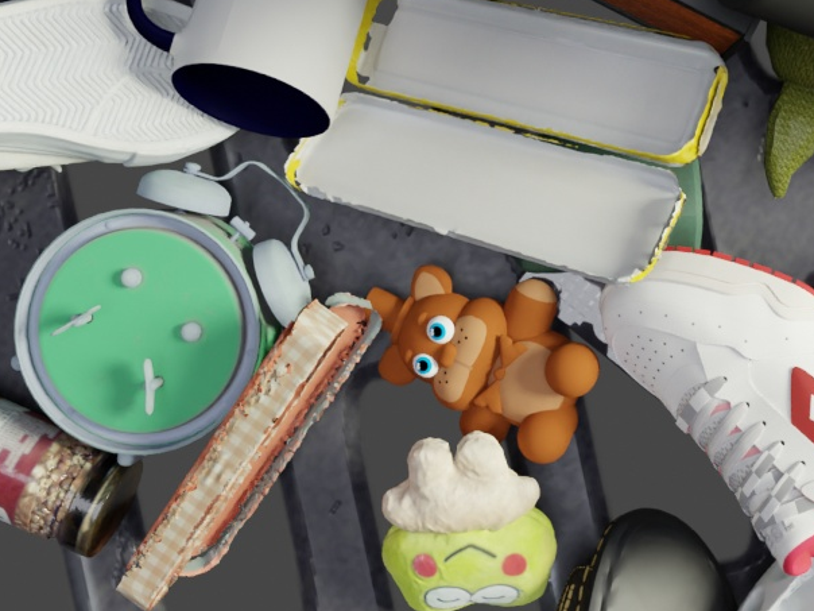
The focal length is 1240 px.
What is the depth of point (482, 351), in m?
0.61
